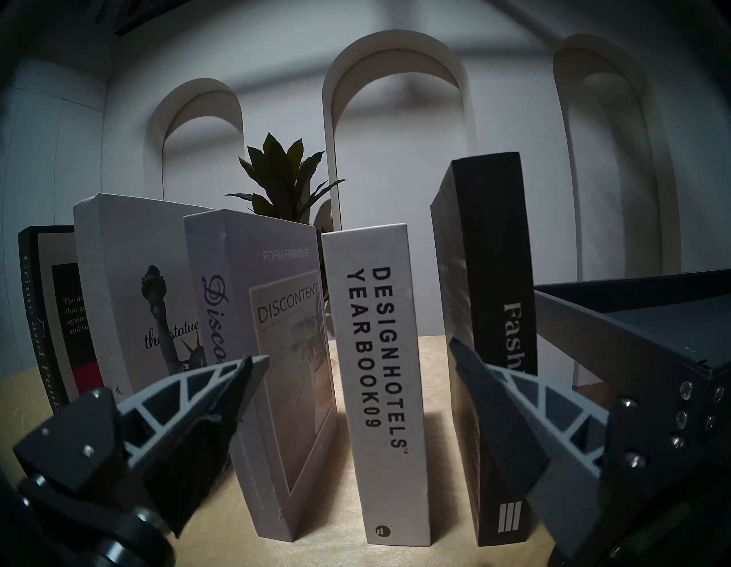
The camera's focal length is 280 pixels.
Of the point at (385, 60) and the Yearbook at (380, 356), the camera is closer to the Yearbook at (380, 356).
